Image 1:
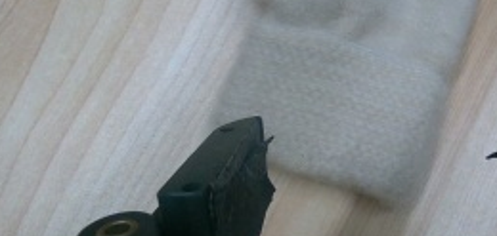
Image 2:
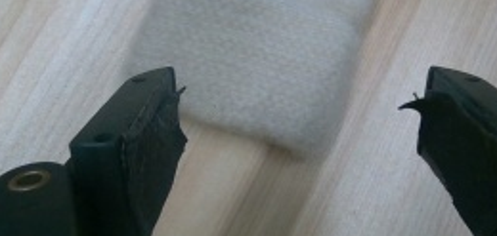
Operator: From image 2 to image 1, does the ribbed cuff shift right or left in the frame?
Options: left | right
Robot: right
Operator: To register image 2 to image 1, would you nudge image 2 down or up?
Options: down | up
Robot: down
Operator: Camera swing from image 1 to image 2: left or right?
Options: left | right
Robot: right
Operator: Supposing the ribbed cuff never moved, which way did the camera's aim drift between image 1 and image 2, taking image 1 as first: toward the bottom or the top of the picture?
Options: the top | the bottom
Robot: the bottom
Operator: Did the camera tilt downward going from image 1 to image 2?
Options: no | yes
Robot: yes
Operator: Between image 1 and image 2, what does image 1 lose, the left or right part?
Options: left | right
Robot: right
